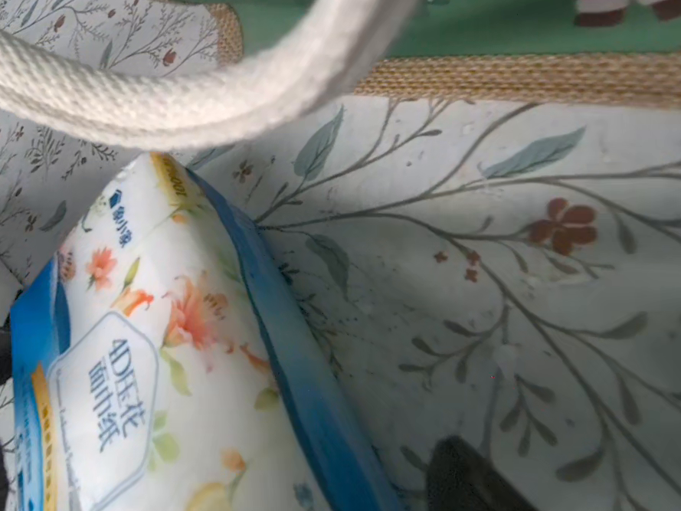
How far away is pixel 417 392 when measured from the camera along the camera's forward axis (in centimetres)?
17.1

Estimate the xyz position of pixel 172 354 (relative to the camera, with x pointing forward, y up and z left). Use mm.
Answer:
(126, -23, 42)

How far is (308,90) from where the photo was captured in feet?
0.226

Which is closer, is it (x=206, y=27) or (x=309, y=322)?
(x=309, y=322)

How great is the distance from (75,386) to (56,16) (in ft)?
1.195

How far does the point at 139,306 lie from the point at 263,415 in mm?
42

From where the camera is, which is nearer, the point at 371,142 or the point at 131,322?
the point at 131,322

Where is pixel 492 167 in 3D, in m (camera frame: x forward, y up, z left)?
(0.178, 0.027, -0.046)

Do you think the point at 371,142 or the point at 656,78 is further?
the point at 371,142

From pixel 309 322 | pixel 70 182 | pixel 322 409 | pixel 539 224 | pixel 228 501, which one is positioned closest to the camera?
pixel 228 501

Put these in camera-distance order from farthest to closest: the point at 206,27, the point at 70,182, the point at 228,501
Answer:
the point at 70,182 > the point at 206,27 > the point at 228,501

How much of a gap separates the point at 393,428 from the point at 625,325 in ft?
0.219

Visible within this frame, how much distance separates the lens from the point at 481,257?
0.173 metres

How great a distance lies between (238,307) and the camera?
0.135 m

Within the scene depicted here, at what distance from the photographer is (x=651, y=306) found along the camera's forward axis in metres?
0.152

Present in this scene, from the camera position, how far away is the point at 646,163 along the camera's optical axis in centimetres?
15.9

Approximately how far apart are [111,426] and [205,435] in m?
0.027

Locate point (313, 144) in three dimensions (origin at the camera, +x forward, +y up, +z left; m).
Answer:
(0.212, 0.043, 0.012)

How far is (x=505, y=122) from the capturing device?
17.9 centimetres

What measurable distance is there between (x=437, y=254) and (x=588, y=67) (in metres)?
0.067

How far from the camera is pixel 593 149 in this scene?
6.52 inches

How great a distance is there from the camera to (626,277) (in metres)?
0.155

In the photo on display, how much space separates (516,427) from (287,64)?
0.399ft
